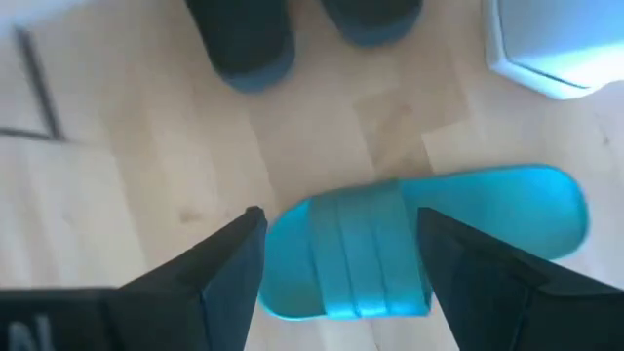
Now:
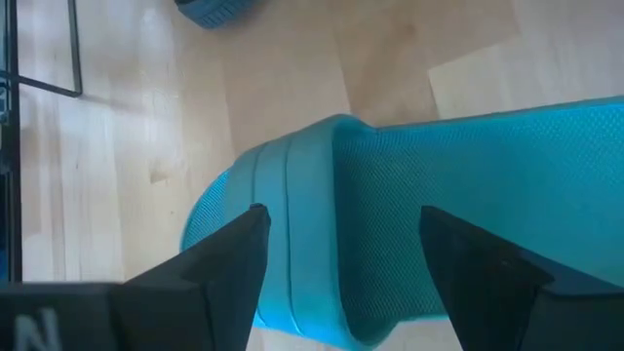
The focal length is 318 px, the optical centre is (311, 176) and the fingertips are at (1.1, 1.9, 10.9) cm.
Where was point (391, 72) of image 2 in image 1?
[396, 133]
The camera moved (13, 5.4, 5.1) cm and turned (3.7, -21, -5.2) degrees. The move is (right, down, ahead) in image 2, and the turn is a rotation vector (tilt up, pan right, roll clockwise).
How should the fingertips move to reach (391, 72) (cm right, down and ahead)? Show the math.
Same point in image 1: (396, 133)
Lens distortion: small
With the camera's turn undone = (396, 133) rotated by (-3.7, 21, 5.2) degrees = (544, 163)
Shift in x = 544 - 391 = 153 px
Pixels from centre = 544 - 311 = 233 px
Depth = (focal length × move right - pixels from centre × move ahead) / shift = (318 × 13 - 233 × 5.1) / 153 = (4134 - 1188.3) / 153 = 2945.7 / 153 = 19.3 cm
Right of the camera = (x - centre x) × depth / focal length = (391 - 311) × 19.3 / 318 = 4.9 cm
Down from the camera = (y - centre y) × depth / focal length = (72 - 176) × 19.3 / 318 = -6.3 cm
From the fingertips = (right, down, depth) - fingertips = (4.9, -6.3, 19.3) - (1.1, 1.9, 10.9) = (3.8, -8.2, 8.4) cm
Between the fingers? no
